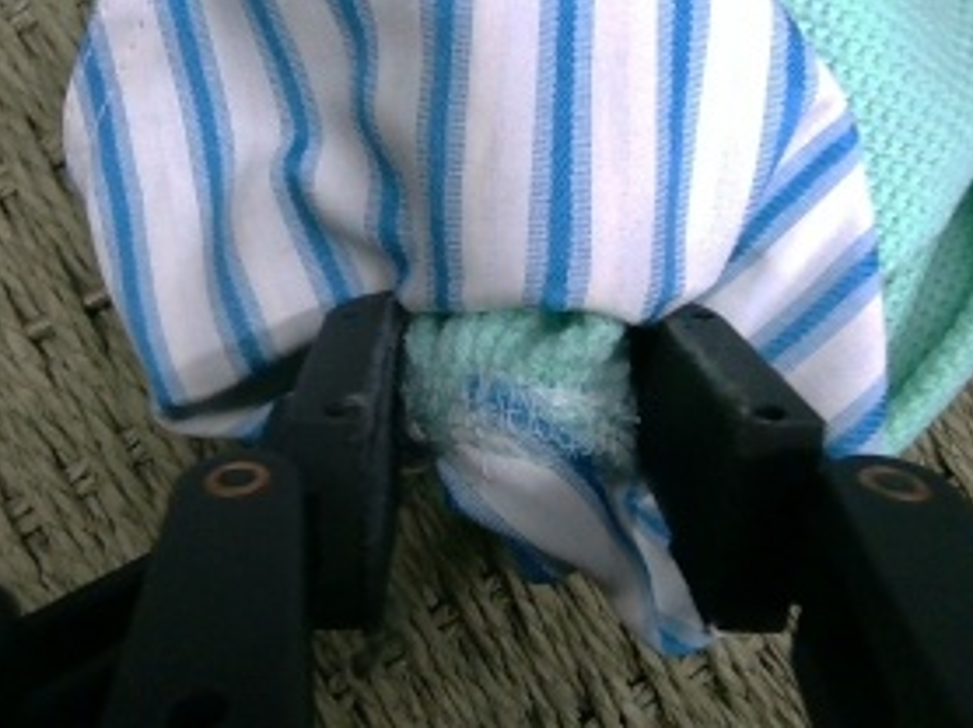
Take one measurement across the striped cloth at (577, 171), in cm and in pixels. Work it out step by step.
Physical size ≈ 10.3 cm
Edges: (71, 171), (862, 171)
Apparent size = 862 - 71 = 791 px
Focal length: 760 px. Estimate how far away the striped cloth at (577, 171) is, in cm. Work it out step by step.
Depth = focal length · physical size / apparent size = 760 · 10.3 / 791 = 9.9 cm
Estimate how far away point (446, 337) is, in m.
0.09
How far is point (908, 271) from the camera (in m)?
0.09
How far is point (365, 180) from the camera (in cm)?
9.0
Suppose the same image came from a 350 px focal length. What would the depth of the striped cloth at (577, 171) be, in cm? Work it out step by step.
Depth = focal length · physical size / apparent size = 350 · 10.3 / 791 = 4.6 cm
